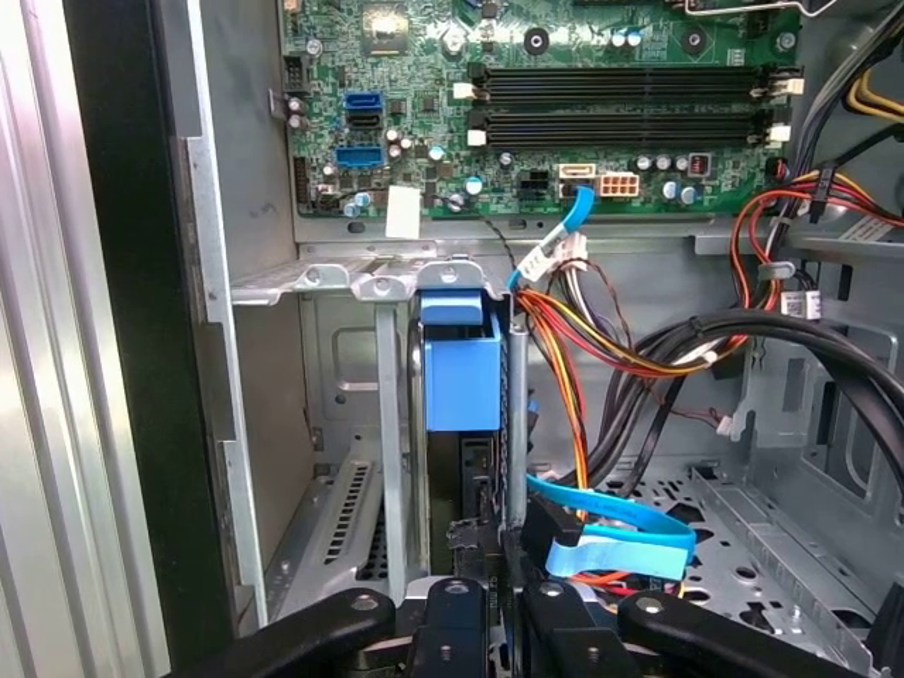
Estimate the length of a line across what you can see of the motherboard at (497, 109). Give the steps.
Real span ≈ 23.9 cm
Edge pixels: (286, 109), (787, 109)
Span in pixels = 787 − 286 = 501 px
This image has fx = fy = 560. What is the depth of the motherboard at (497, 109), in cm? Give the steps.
Distance = focal length × real span ÷ span in pixels = 560 × 23.9 ÷ 501 = 26.7 cm
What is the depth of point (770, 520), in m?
0.284
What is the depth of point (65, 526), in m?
0.347
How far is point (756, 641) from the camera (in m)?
0.093
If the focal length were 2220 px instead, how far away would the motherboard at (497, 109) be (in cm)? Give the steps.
Distance = focal length × real span ÷ span in pixels = 2220 × 23.9 ÷ 501 = 105.9 cm
